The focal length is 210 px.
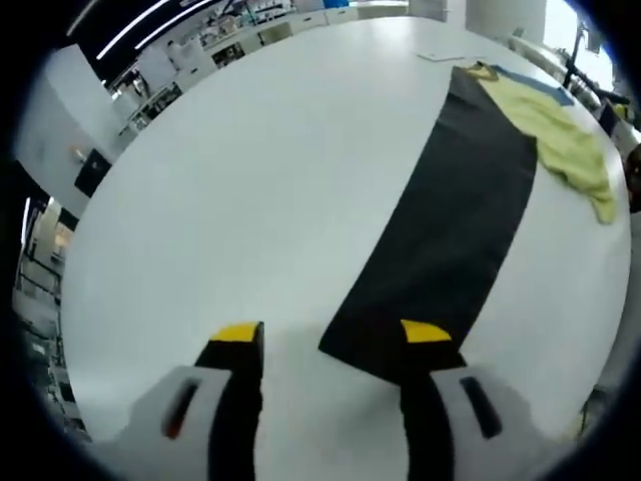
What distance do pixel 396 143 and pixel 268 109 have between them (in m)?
0.200

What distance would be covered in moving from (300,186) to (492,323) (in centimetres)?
20.0

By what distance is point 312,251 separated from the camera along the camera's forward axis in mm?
162

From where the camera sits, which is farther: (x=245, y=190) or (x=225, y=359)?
(x=245, y=190)

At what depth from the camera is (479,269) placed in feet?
0.417

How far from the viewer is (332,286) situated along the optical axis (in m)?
0.148

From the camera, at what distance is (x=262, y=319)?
147 mm

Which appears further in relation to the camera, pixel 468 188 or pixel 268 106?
pixel 268 106

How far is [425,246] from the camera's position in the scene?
0.144 m

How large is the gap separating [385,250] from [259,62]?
0.612 meters

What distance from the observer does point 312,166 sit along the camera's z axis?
0.198 m

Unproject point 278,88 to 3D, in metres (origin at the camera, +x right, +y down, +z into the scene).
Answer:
(-0.087, -0.257, 0.297)

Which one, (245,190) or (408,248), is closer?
(408,248)

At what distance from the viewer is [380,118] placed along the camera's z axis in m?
0.212

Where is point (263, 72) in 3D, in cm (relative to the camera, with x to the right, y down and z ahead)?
(-14.9, -37.6, 36.2)

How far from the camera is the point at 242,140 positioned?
0.805ft

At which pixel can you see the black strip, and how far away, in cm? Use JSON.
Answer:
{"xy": [451, 220], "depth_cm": 14.7}

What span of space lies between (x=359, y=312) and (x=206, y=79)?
2.748ft

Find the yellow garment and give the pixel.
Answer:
[557,130]
